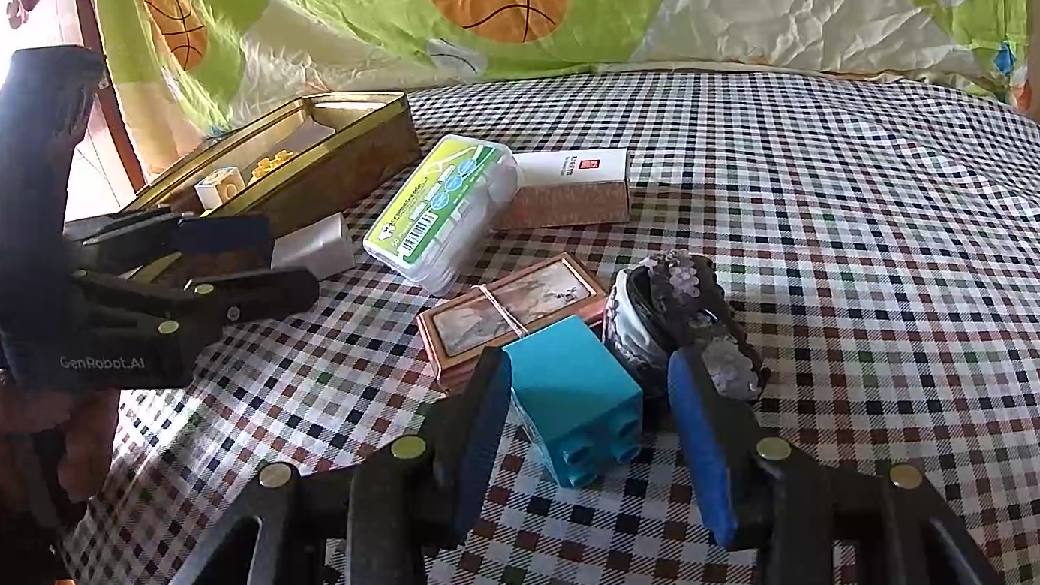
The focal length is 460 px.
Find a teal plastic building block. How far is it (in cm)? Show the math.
Location: (578, 396)
Endpoints: (526, 431), (622, 366)
Span in the image = sqrt((622 - 526)^2 + (431 - 366)^2) = 116 px
Real span: about 3.3 cm
Depth = focal length * real span / span in the image = 460 * 3.3 / 116 = 13.1 cm
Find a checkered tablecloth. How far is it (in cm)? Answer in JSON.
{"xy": [882, 287], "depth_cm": 18.1}
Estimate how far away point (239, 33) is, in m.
0.441
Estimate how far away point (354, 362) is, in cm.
17.7
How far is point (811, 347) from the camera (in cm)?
16.2
